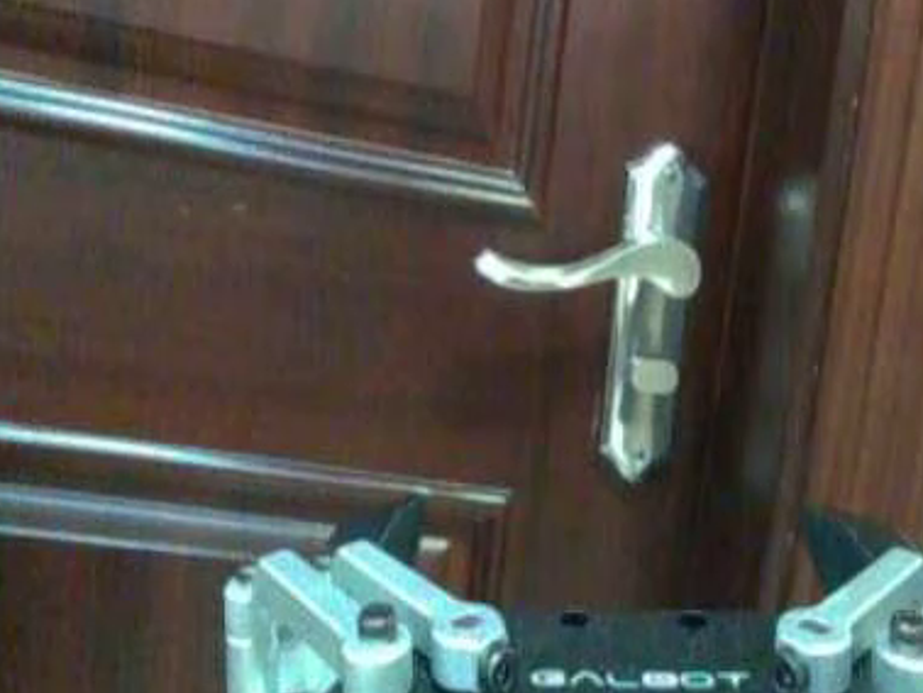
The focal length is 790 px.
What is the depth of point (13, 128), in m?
0.396
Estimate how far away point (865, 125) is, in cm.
35.7
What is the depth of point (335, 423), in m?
0.435
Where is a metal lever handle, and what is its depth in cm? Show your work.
Location: (665, 262)
Edges: (477, 268), (699, 268)
Apparent size = 699 - 477 = 222 px
True size: about 11.4 cm
Distance from the camera = focal length * true size / apparent size = 790 * 11.4 / 222 = 40.6 cm
